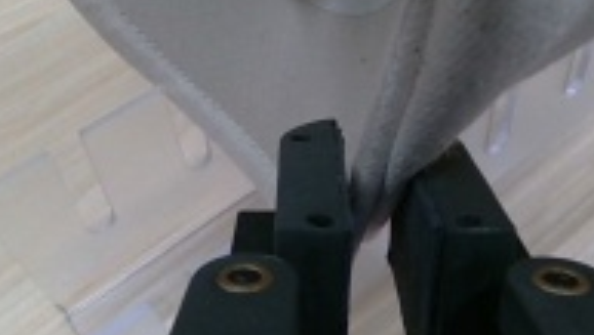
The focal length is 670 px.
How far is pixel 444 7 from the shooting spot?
0.272 ft

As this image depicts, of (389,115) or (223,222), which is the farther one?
(223,222)

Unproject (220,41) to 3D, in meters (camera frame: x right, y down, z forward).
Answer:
(-0.021, -0.034, 0.184)

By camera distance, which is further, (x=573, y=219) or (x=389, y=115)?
(x=573, y=219)

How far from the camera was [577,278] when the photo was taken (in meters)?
0.08

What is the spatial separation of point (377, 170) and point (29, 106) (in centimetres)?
25.2

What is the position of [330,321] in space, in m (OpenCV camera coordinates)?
(0.004, 0.019, 0.084)

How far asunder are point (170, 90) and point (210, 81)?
0.040 ft

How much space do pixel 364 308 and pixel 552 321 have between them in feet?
0.51

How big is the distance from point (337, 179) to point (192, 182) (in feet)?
0.47

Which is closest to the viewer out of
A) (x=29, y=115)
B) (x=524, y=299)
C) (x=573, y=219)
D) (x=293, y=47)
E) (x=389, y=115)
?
(x=524, y=299)

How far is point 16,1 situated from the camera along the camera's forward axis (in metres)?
0.37

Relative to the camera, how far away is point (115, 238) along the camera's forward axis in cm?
22.7

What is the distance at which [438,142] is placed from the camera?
9.7 cm

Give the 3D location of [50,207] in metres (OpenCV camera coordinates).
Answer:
(-0.074, 0.012, 0.203)

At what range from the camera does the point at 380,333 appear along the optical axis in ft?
0.70

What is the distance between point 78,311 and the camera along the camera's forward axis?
0.23m

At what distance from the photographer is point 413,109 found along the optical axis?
0.09m

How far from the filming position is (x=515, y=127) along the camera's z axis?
22.9 centimetres

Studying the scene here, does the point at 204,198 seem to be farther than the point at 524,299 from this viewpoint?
Yes

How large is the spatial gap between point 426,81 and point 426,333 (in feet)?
0.11

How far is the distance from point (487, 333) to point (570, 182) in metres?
0.17

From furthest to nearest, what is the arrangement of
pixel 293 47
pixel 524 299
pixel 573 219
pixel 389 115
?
pixel 573 219 > pixel 293 47 > pixel 389 115 > pixel 524 299
